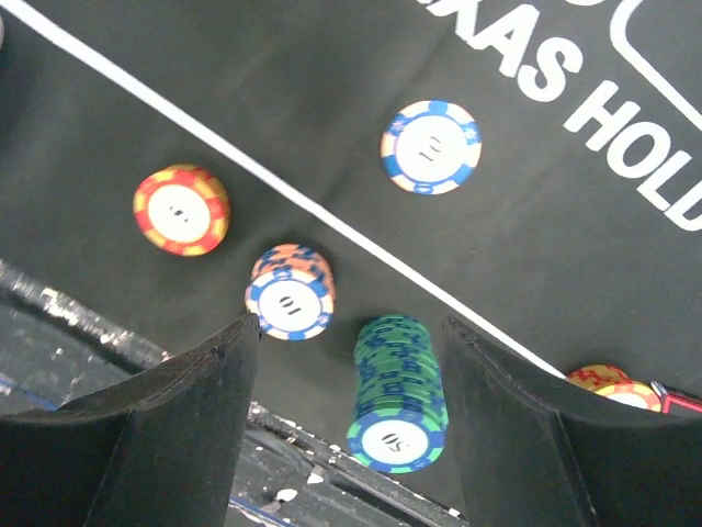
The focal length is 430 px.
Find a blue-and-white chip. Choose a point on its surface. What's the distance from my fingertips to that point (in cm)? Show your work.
Where the fingertips would meet: pixel (347, 325), depth ≈ 14.9 cm
Blue-and-white chip: pixel (432, 142), depth ≈ 18.1 cm
Forward = object depth − fingertip depth = 18.1 − 14.9 = 3.2 cm
Right of the fingertips ≈ 3.6 cm
Down from the fingertips ≈ -7.3 cm
Straight-line distance = √(forward² + right² + down²) = √(3.2² + 3.6² + (-7.3)²) = 8.7 cm
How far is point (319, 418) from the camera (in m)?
0.272
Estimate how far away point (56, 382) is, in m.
0.281
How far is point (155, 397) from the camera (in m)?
0.077
